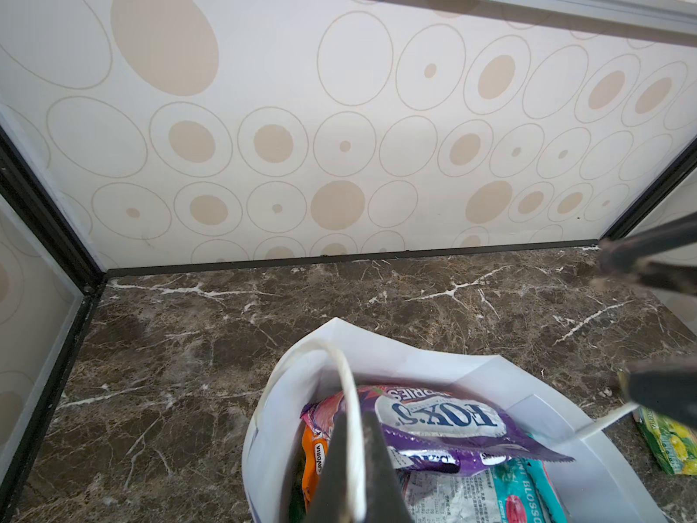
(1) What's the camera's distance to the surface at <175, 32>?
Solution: 13.0in
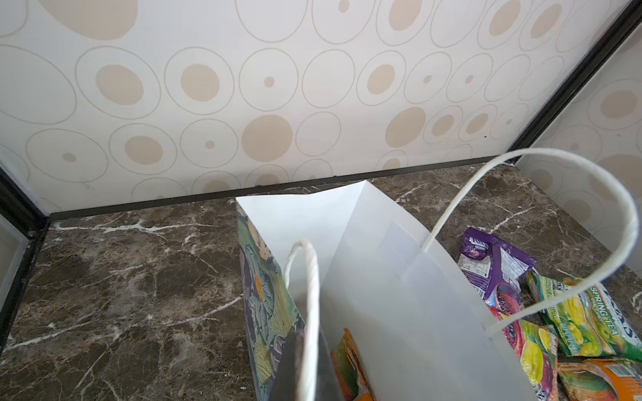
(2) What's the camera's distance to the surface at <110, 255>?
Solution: 16.2in
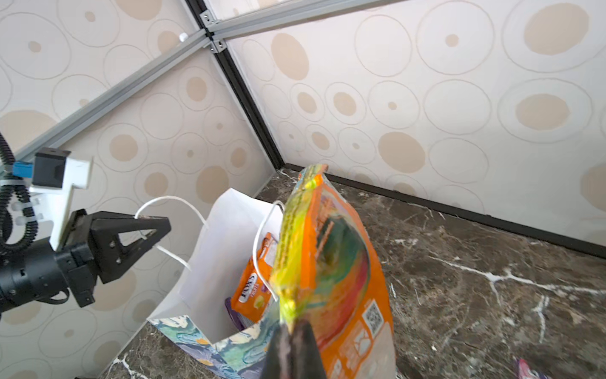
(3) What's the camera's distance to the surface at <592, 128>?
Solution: 15.6in
